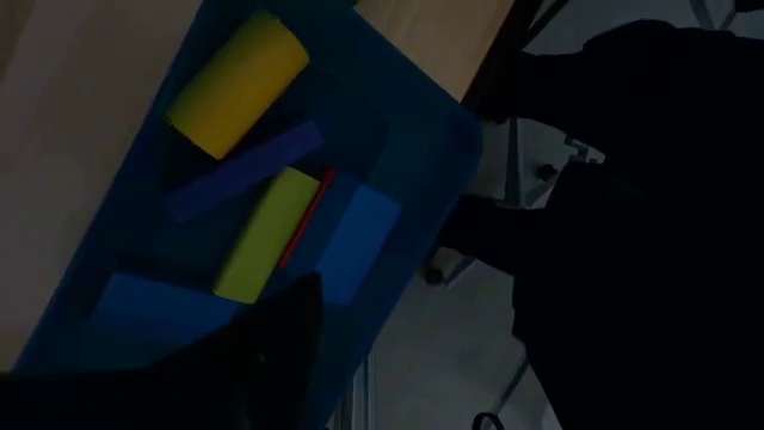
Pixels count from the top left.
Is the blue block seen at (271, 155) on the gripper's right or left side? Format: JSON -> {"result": "left"}
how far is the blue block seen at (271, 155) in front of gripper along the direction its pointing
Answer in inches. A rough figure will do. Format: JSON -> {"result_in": 3}
